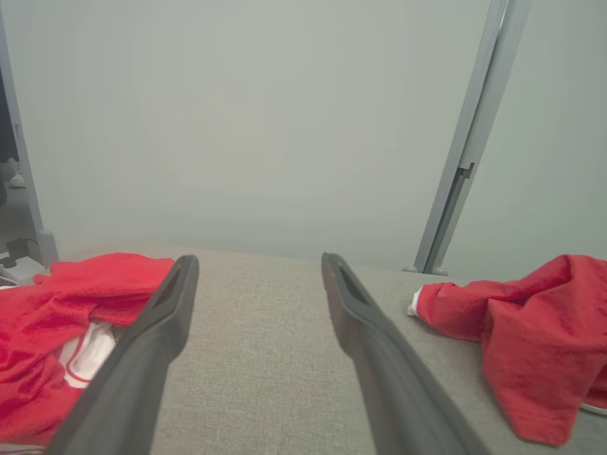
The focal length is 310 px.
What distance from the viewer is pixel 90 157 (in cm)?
67.2

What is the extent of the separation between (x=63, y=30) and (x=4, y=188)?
1410 mm

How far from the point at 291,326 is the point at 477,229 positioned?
2.049 feet

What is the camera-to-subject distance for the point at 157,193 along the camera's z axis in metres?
0.712

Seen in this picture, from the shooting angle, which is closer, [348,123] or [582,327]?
[582,327]

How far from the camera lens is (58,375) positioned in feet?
0.667

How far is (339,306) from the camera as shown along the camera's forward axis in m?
0.086

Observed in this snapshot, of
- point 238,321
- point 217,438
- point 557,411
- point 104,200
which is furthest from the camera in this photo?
point 104,200

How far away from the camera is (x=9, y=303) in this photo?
0.804ft

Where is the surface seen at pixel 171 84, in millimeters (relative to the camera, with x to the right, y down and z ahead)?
(-274, -299, 626)

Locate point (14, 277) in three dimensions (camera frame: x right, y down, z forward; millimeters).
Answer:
(-949, 162, 893)

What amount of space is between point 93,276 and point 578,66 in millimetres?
897

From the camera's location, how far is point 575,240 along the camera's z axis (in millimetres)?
773

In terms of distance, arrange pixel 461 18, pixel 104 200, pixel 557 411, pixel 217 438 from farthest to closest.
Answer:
pixel 104 200 > pixel 461 18 > pixel 557 411 > pixel 217 438

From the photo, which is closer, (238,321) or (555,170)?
(238,321)

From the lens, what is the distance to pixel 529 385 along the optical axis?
0.247m

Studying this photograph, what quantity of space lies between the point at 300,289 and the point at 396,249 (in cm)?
45.0

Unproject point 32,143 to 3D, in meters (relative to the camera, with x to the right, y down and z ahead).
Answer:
(-0.634, -0.202, 0.654)

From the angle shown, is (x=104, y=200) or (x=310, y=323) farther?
(x=104, y=200)

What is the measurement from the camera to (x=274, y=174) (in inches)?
27.76

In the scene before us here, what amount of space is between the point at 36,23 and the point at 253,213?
59.9 centimetres

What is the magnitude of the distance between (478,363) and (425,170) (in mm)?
488

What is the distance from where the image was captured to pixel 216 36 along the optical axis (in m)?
0.599
